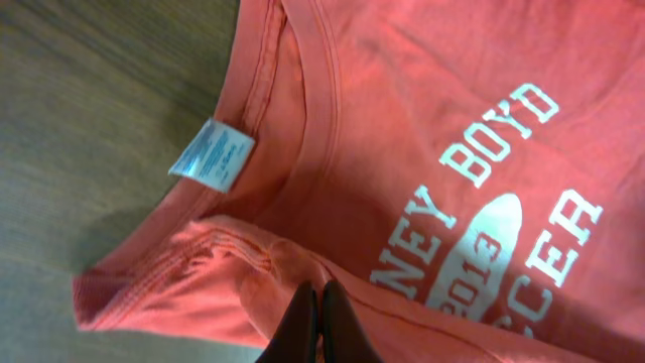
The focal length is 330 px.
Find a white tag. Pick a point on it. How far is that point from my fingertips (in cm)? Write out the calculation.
Where the fingertips would meet: at (320, 298), depth ≈ 9.5 cm
White tag: at (212, 160), depth ≈ 17.5 cm
Ahead = object depth - fingertip depth = 17.5 - 9.5 = 8.0 cm
Right of the fingertips ≈ -5.9 cm
Down from the fingertips ≈ -4.5 cm
Straight-line distance = √(ahead² + right² + down²) = √(8.0² + (-5.9)² + (-4.5)²) = 10.9 cm
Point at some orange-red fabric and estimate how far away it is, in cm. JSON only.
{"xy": [439, 115], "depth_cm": 21.9}
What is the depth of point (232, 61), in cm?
17.6
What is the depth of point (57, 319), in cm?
17.3
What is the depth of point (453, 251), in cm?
24.1
